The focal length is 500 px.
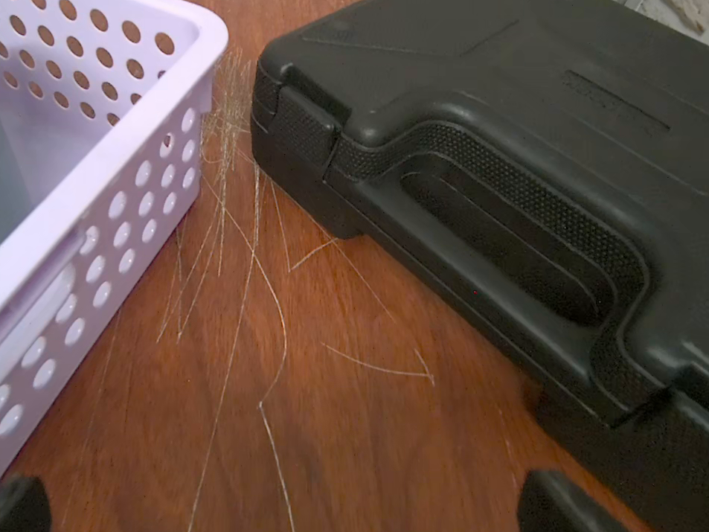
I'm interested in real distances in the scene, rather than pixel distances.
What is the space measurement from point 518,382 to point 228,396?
10.6 centimetres

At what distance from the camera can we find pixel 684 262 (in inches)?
6.45

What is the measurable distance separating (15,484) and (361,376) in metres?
0.115

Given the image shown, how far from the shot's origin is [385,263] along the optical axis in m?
0.214

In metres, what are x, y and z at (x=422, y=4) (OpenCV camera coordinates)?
(0.031, -0.116, 0.234)

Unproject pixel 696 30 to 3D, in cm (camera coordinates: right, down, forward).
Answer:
(26.1, -17.2, 41.5)

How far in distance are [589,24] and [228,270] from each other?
20.2 cm

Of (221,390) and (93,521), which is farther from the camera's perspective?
(221,390)

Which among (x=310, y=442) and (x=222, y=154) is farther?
(x=222, y=154)

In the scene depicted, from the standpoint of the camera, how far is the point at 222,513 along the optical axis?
0.153 meters

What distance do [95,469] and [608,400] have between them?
15.5 centimetres

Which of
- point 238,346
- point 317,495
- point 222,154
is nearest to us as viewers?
point 317,495

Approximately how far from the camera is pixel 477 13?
0.778ft

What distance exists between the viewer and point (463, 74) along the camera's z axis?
20.3 cm

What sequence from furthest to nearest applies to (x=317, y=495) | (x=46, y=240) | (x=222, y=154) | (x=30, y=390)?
1. (x=222, y=154)
2. (x=317, y=495)
3. (x=30, y=390)
4. (x=46, y=240)

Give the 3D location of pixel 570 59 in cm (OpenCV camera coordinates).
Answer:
(9.1, -8.4, 22.4)

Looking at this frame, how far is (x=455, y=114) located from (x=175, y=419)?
0.141 meters

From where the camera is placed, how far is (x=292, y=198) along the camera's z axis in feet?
0.734

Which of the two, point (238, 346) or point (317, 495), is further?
point (238, 346)

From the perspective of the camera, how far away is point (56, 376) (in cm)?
15.0

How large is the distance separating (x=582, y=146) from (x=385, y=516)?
0.438ft

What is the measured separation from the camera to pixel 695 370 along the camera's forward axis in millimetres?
144

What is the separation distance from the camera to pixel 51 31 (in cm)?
18.6
